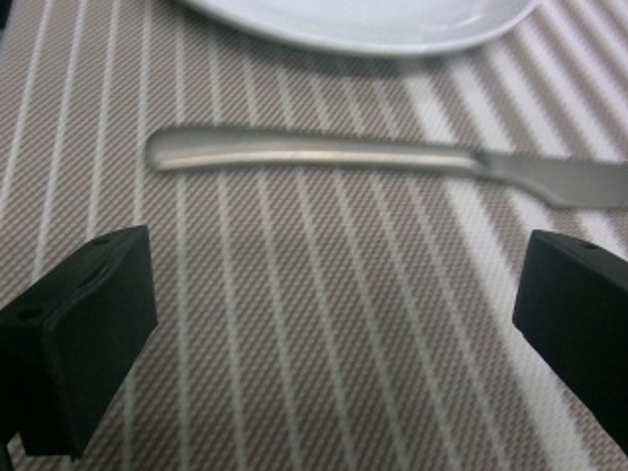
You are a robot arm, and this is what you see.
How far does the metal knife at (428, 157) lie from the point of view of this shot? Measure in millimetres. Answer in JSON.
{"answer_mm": 156}
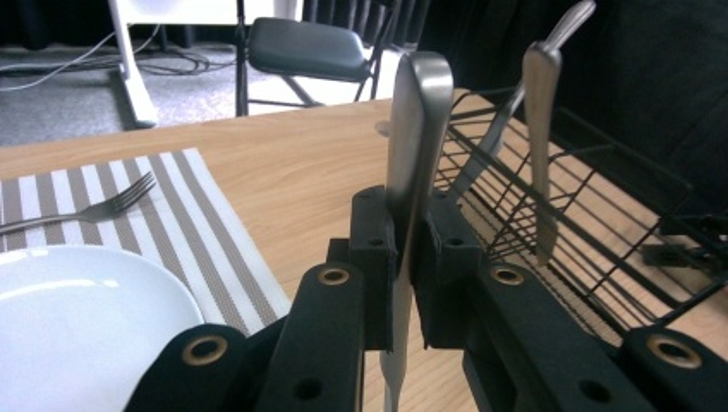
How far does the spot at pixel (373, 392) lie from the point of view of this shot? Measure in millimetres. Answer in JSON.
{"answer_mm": 251}
